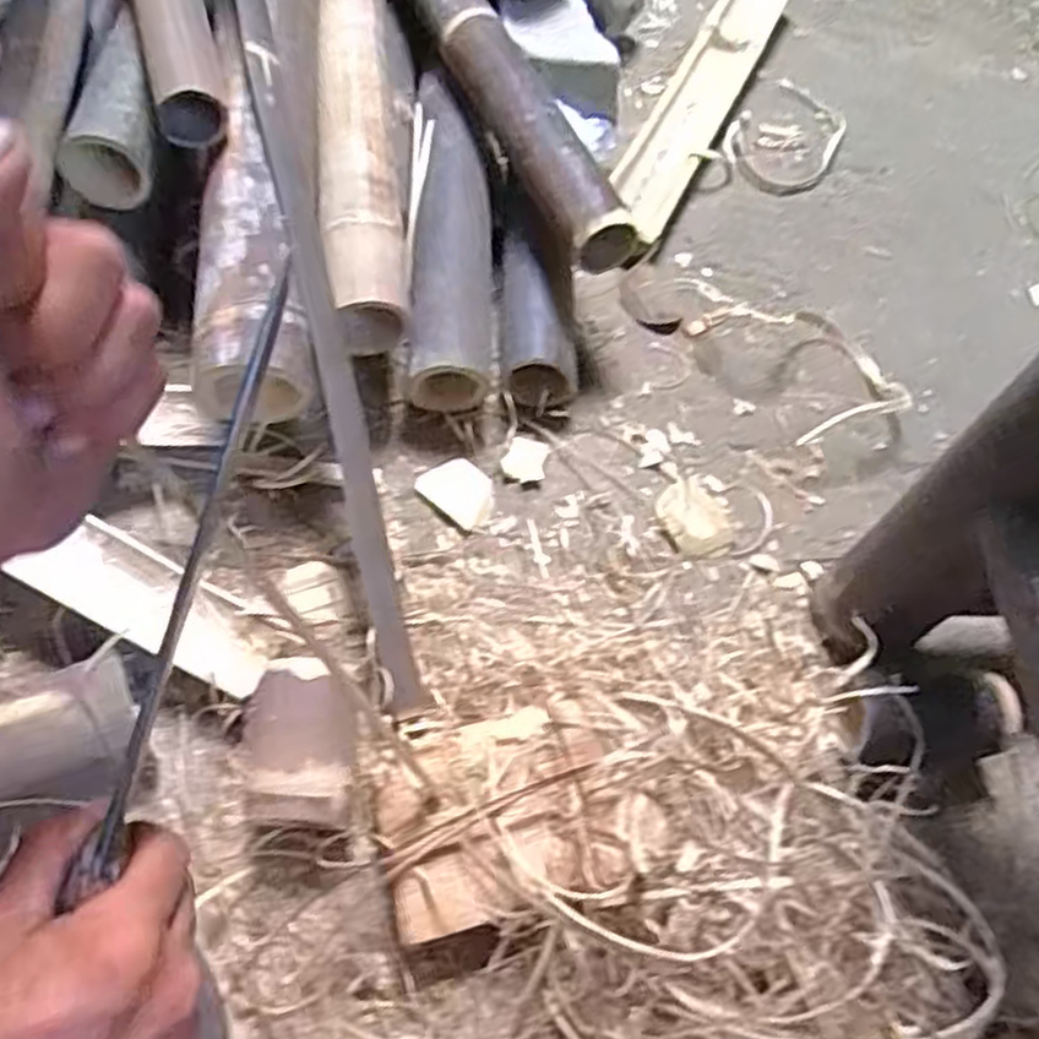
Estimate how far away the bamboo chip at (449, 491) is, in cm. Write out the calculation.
Edge pixels: (424, 472), (485, 524)
Physical size: about 6.3 cm
Apparent size = sqrt((485 - 424)^2 + (524 - 472)^2) = 80 px
Focal length: about 910 px
Depth = focal length * physical size / apparent size = 910 * 6.3 / 80 = 71.7 cm
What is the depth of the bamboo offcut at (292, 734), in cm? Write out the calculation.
Edge pixels: (300, 657), (300, 829)
Physical size: about 10.8 cm
Apparent size = 829 - 657 = 172 px
Depth = focal length * physical size / apparent size = 910 * 10.8 / 172 = 57.1 cm
